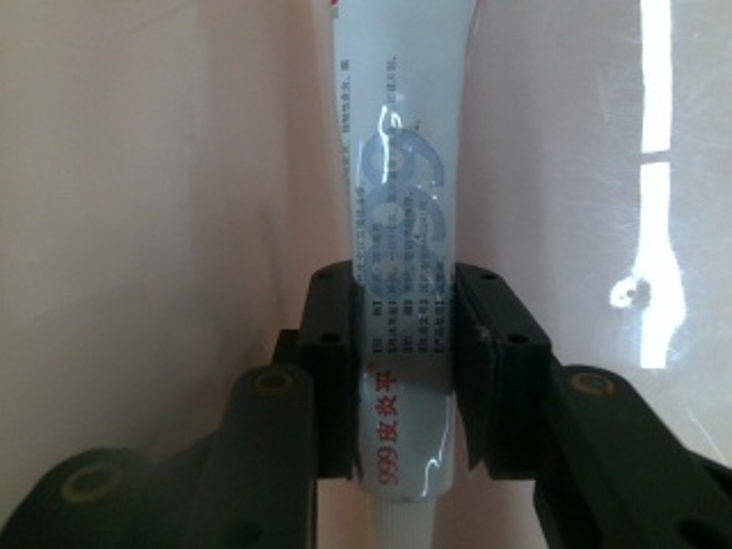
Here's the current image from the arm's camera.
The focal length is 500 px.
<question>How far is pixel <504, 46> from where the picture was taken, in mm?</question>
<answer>~120 mm</answer>
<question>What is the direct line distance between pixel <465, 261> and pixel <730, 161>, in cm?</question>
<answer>~6.4 cm</answer>
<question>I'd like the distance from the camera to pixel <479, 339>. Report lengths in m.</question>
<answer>~0.082 m</answer>
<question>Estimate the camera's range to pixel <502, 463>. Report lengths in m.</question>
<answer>~0.080 m</answer>
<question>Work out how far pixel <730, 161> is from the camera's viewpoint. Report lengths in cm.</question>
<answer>~11.3 cm</answer>
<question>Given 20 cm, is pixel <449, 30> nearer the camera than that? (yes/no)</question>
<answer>Yes</answer>
